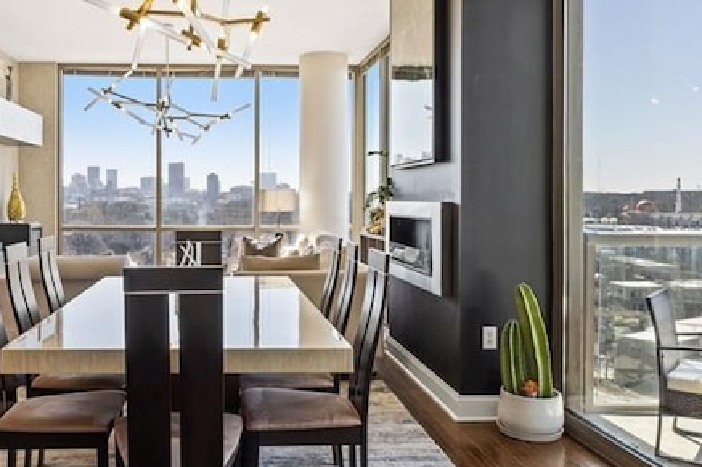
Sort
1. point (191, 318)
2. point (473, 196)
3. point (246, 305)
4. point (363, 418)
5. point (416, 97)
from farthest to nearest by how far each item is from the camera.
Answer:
1. point (416, 97)
2. point (473, 196)
3. point (246, 305)
4. point (363, 418)
5. point (191, 318)

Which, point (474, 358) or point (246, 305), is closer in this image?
point (246, 305)

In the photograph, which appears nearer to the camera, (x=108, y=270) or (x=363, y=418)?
(x=363, y=418)

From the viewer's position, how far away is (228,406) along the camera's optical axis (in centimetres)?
262

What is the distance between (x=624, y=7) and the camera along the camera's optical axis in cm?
327

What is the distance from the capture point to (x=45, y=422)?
2183mm

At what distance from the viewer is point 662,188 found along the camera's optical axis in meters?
3.01

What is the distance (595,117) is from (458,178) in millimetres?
772

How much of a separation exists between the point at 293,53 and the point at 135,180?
9.23 feet

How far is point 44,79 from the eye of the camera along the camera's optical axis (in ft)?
28.7

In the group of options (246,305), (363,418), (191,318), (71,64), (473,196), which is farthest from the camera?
(71,64)

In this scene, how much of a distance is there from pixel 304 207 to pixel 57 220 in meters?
3.45

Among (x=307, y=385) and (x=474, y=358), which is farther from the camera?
(x=474, y=358)

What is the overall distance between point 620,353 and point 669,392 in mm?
382

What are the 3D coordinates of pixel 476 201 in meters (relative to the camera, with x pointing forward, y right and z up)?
(3.84, 0.69, 0.18)

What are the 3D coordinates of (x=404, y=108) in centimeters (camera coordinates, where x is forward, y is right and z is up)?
(496, 38, 92)

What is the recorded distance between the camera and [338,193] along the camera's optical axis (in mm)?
8434

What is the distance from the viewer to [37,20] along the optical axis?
257 inches

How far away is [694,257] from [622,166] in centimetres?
65

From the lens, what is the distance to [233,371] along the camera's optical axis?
205 cm

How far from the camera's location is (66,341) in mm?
2069

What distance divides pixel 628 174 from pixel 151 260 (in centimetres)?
695

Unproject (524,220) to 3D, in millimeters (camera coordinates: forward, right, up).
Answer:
(3871, 963, 75)
